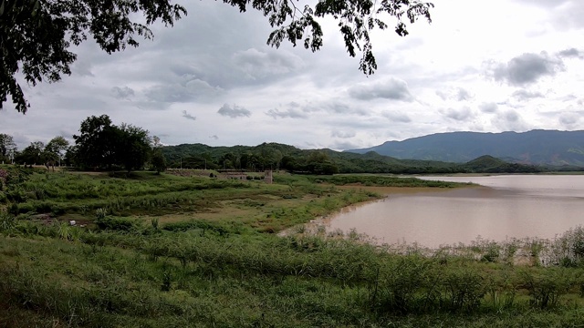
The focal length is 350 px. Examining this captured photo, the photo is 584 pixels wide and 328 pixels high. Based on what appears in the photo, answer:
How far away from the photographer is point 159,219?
20.1m

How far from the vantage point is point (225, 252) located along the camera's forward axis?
8.44 meters

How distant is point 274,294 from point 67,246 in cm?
595

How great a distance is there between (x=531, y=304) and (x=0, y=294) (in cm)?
826

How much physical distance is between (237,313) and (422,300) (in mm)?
3425

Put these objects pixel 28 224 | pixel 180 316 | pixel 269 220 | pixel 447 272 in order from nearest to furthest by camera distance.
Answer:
pixel 180 316
pixel 447 272
pixel 28 224
pixel 269 220

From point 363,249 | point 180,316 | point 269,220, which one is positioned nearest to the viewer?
point 180,316

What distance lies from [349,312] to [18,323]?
430 centimetres

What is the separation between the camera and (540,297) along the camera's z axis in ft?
22.6

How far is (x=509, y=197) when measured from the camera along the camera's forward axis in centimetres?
3750

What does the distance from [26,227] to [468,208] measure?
28.7 m

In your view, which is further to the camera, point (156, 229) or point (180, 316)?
point (156, 229)

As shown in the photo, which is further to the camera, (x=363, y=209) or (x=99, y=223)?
(x=363, y=209)

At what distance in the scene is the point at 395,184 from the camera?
5944 cm

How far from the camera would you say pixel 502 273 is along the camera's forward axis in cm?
881

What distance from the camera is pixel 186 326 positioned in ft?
13.6

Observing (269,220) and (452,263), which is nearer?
(452,263)

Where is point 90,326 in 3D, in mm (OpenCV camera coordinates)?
(-2197, 1778, 3809)

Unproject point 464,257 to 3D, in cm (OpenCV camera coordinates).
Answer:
(589, 320, 1194)

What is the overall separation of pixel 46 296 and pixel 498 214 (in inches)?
1064

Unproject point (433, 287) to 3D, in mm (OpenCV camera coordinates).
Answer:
(2609, 2273, 6414)

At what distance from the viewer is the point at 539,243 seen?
14.5m

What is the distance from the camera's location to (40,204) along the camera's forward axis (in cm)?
1925
